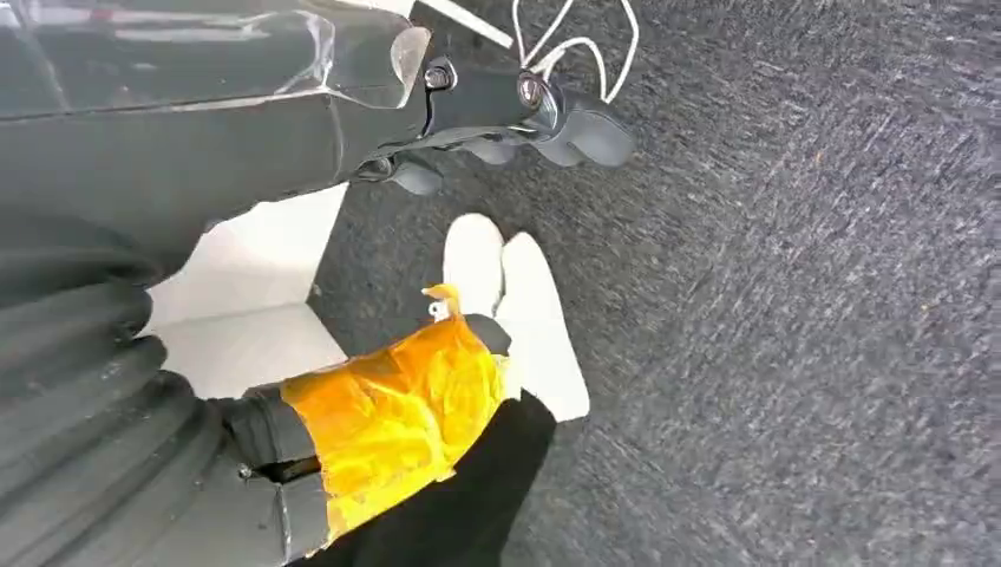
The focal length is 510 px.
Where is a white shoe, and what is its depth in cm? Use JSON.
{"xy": [530, 312], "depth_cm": 69.3}
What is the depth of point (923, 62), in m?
0.499
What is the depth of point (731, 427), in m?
0.615
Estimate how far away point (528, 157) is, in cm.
77.8
